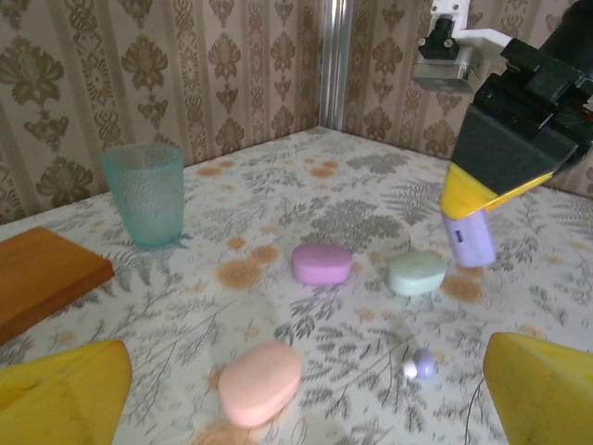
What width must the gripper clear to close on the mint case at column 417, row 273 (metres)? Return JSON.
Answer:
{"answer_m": 0.055}
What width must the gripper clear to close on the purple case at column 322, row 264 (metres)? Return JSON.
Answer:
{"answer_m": 0.057}
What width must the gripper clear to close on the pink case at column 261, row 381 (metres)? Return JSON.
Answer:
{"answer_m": 0.059}
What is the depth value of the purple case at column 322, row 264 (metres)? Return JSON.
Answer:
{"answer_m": 0.338}
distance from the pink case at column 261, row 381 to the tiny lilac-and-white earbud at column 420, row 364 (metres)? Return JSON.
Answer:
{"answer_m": 0.117}
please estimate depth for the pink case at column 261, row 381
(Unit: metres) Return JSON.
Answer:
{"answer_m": 0.229}
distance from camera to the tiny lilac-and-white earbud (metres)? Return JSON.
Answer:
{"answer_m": 0.261}
